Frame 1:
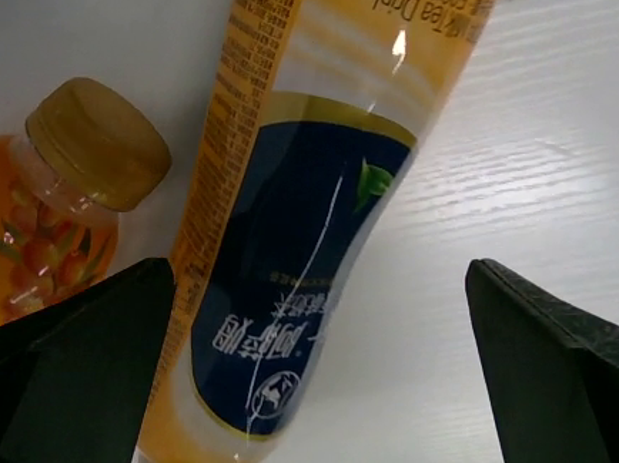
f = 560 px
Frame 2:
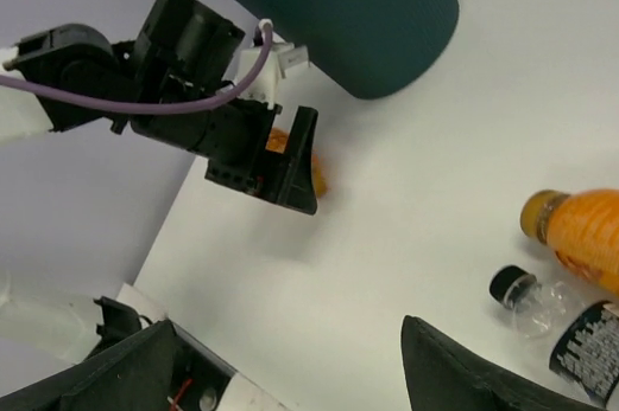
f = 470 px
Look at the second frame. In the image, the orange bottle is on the right.
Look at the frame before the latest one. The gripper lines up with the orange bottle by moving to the left.
